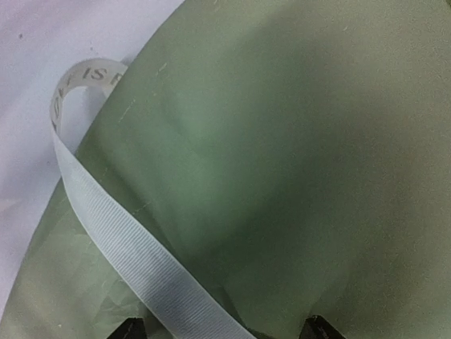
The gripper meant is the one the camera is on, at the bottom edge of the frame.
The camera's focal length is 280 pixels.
Along the approach axis only, how far from the fingertips to the paper at (293, 161)?
1. 2.7 centimeters 2. 8.6 centimeters 3. 4.8 centimeters
1. 2.7 centimeters
From the camera's perspective on the wrist, up or down to point at the paper at (293, 161)?
1. down 2. up
2. up
Exercise: find the lateral displacement from the fingertips to the paper at (293, 161).
1. left 2.2 centimeters 2. right 2.2 centimeters
2. right 2.2 centimeters
